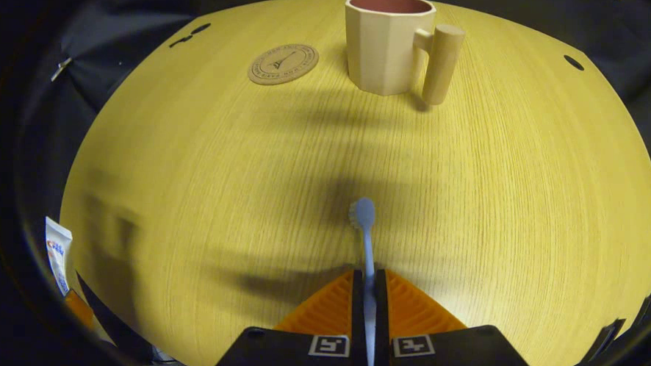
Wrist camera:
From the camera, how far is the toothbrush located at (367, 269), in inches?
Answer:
Close to 5.4 in.
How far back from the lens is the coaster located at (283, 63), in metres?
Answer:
I'd say 0.257 m.
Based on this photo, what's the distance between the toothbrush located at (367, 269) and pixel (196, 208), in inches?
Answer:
About 6.3 in apart.
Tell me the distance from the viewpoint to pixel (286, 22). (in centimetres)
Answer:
The depth is 31.4 cm.
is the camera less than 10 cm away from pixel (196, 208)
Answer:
no
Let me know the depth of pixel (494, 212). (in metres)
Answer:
Roughly 0.149 m from the viewpoint.
